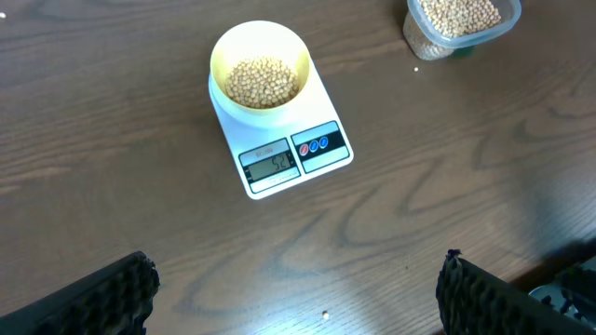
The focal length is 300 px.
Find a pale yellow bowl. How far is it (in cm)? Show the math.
Position in the image: (259, 38)
Edges: (217, 43), (303, 89)
Span in pixels = √((303 − 217)² + (89 − 43)²) = 98 px
Physical span ≈ 11.6 cm
Distance from the camera = focal length × physical span ÷ span in pixels = 300 × 11.6 ÷ 98 = 35.5 cm
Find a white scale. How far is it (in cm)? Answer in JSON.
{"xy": [284, 154], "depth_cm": 39.8}
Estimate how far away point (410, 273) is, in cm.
39.3
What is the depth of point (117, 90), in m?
0.415
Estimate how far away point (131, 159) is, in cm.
39.3
